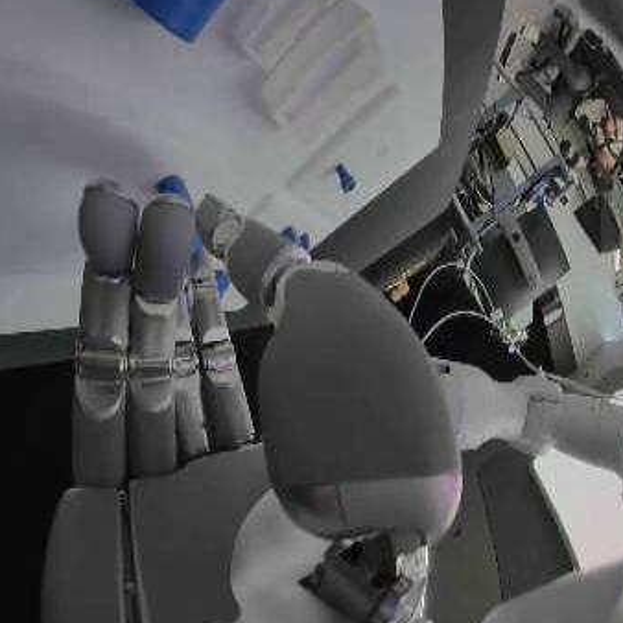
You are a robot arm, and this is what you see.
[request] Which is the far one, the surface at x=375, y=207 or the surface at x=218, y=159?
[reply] surface at x=375, y=207
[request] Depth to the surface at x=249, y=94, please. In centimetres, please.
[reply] 11.2
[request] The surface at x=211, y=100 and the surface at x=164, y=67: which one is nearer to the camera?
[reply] surface at x=164, y=67
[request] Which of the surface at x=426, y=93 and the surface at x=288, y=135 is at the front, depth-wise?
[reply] surface at x=288, y=135
